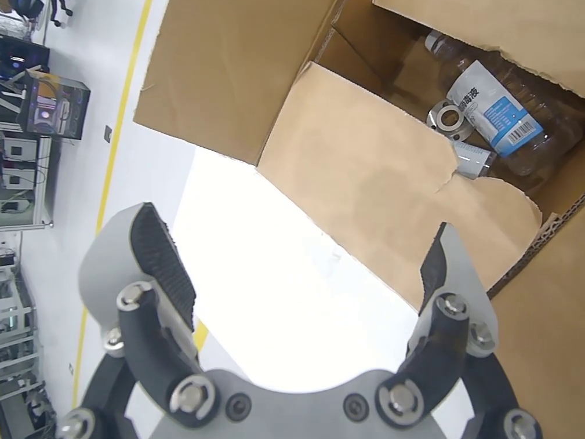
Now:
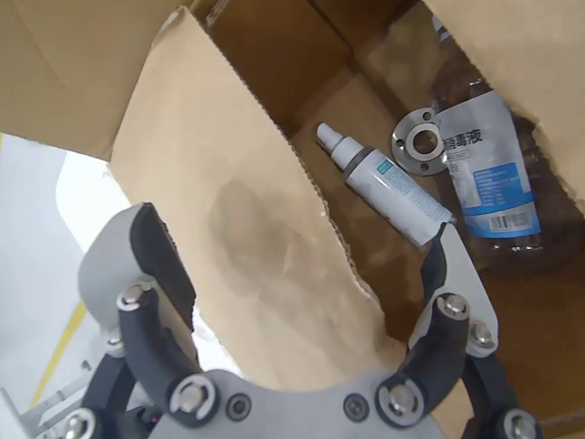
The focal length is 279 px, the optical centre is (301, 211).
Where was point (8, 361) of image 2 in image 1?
out of view
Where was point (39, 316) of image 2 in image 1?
hidden
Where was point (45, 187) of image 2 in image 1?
hidden
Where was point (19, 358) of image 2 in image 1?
out of view
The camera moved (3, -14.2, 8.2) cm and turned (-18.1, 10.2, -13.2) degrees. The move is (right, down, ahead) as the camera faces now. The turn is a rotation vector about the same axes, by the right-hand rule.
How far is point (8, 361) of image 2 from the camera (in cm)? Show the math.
In image 1: out of view, so can't triangulate
Estimated depth ≈ 302.3 cm
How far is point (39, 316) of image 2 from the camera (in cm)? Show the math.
In image 1: hidden, so can't triangulate
Estimated depth ≈ 222.7 cm
